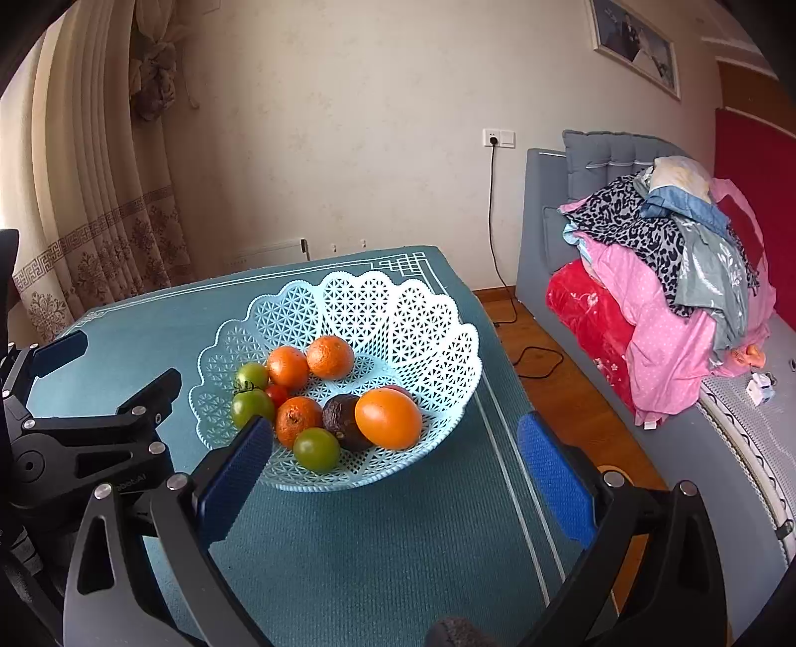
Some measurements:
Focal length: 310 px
Question: Judging by true size rather than image size, which is smaller: the green tomato located at (316, 450) or the orange fruit located at (388, 418)?
Answer: the green tomato

Question: Someone wants to drag the small red tomato located at (277, 394) to the pale blue lattice basket located at (407, 338). Do they drag it right or left in the picture?
Answer: right

Question: From the green tomato located at (316, 450), which vertical direction in the image leads to the pale blue lattice basket located at (407, 338)? Say up or down.
Answer: up

Question: For the green tomato located at (316, 450) to reach the pale blue lattice basket located at (407, 338), which depth direction relative to the camera is needed: farther or closer?
Answer: farther

Question: Tell me whether the pale blue lattice basket located at (407, 338) has to head closer to the camera or farther from the camera to reach the orange fruit located at (388, 418).
Answer: closer

